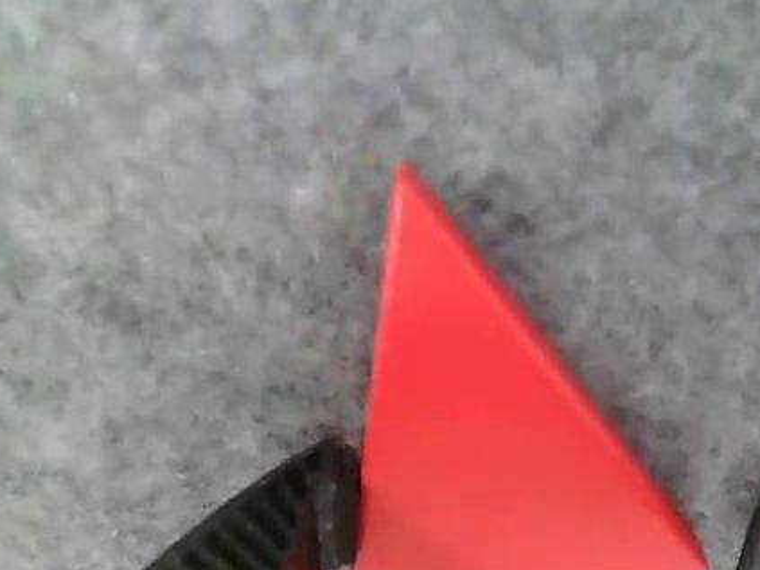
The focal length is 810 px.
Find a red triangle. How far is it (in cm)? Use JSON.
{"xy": [516, 525], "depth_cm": 11.3}
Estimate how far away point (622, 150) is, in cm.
9.9
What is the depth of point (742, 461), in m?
0.12
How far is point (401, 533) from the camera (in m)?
0.12
